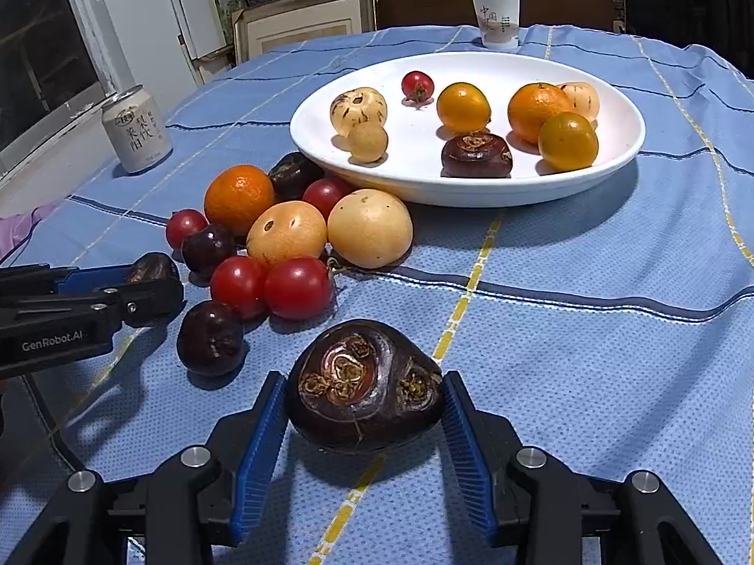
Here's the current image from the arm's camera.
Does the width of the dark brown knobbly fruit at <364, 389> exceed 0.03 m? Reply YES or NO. YES
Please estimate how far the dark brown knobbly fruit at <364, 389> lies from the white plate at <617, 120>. 0.260 m
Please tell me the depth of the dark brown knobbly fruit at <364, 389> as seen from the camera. 0.107 m
